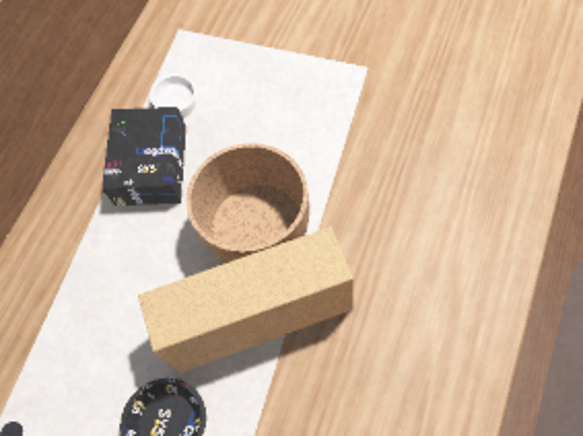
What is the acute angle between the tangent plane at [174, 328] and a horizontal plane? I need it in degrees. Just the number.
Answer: 0
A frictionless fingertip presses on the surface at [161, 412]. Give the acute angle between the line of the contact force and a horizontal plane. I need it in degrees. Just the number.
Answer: 90
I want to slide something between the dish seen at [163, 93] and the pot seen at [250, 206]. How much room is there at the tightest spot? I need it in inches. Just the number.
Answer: 4.4
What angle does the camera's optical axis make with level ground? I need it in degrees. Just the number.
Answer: 63
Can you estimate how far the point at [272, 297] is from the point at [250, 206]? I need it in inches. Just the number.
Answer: 6.4
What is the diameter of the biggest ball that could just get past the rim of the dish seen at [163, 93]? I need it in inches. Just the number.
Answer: 1.8
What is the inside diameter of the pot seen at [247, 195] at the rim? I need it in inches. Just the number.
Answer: 4.3
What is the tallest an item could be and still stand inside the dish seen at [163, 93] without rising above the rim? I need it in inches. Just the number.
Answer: 0.4
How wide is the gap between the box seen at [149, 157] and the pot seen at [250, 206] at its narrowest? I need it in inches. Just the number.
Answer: 1.2
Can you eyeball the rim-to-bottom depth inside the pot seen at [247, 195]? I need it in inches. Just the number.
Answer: 2.7
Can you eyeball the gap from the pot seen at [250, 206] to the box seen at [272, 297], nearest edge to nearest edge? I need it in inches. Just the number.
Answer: 0.4
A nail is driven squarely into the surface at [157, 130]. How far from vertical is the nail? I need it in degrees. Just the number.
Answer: 0
